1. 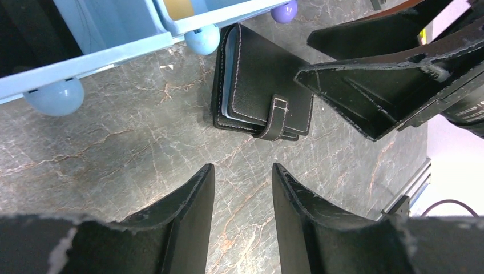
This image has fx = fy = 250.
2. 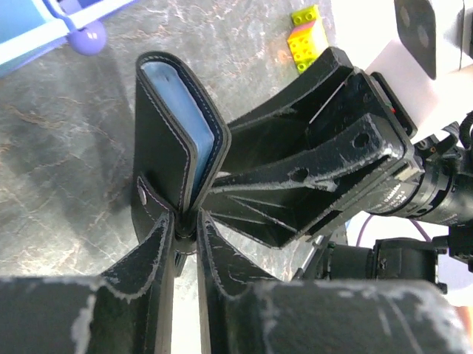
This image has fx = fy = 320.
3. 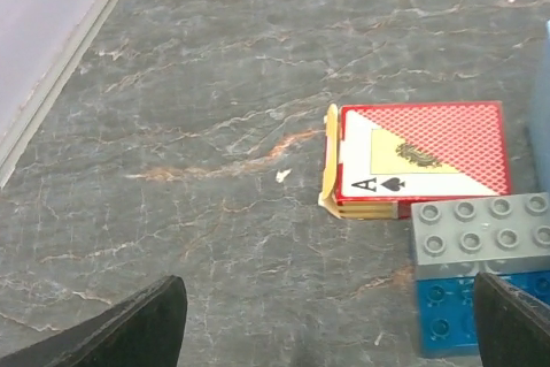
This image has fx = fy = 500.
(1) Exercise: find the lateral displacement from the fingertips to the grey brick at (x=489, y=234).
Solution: The horizontal offset in the image from the tool tip to the grey brick at (x=489, y=234) is 2.8 in to the right.
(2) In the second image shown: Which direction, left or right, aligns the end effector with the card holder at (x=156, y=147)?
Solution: The side of the gripper that the card holder at (x=156, y=147) is on is the left.
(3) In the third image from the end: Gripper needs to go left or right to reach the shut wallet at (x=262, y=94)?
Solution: For alignment with the shut wallet at (x=262, y=94), the direction of travel is right.
